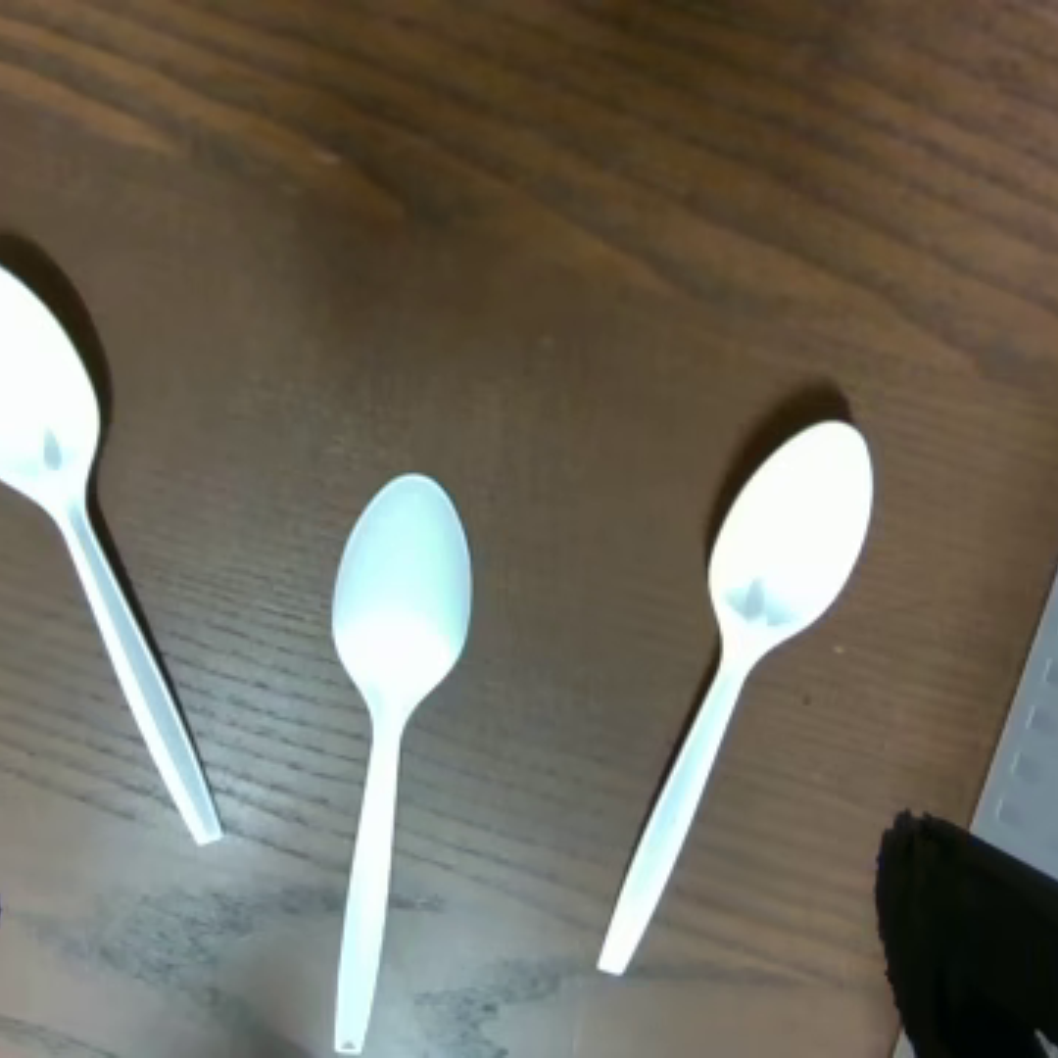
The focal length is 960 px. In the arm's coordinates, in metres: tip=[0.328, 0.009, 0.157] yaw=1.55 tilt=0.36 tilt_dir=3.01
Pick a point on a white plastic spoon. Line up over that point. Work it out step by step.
White plastic spoon: at (404, 577)
Going straight down, the gripper lands at: (392, 595)
Error right in the picture ≈ 0.004 m
Error up in the picture ≈ 0.005 m
Picture right, in the arm's axes = (cos(yaw), sin(yaw)) = (cos(1.55), sin(1.55)) = (0.021, 1.000)
Picture up, in the arm's axes = (-sin(yaw), cos(yaw)) = (-1.000, 0.021)
Move = error right · picture right + error up · picture up = 0.004 · (0.021, 1.000) + 0.005 · (-1.000, 0.021) = (-0.005, 0.004) m
New position = tip + move = (0.328, 0.009) + (-0.005, 0.004) = (0.323, 0.013) m
Distance to move = √((-0.005)² + 0.004²) = 0.006 m
Lined up before the move (within 0.02 m)? 0.006 < 0.02, so yes
